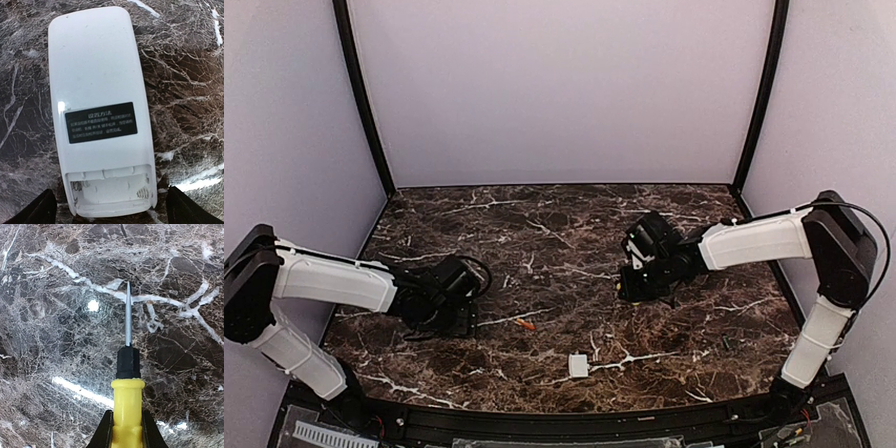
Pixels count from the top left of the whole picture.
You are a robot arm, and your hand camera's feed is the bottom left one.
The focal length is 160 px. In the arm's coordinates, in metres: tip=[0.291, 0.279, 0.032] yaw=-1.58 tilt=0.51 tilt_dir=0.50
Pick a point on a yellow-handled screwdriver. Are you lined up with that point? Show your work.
Yellow-handled screwdriver: at (127, 393)
Where the gripper would land: (135, 403)
Error right in the image: about 0.004 m
Error up in the image: about 0.022 m
Image right, in the arm's axes = (cos(yaw), sin(yaw)) = (cos(-1.58), sin(-1.58)) = (-0.009, -1.000)
Image up, in the arm's axes = (-sin(yaw), cos(yaw)) = (1.000, -0.009)
Move = error right * image right + error up * image up = 0.004 * (-0.009, -1.000) + 0.022 * (1.000, -0.009) = (0.022, -0.004) m
Target = tip + move = (0.291, 0.279) + (0.022, -0.004) = (0.313, 0.275) m
Distance to move = sqrt(0.022^2 + (-0.004)^2) = 0.022 m
Lined up (within 0.02 m)? 0.022 >= 0.02, so no
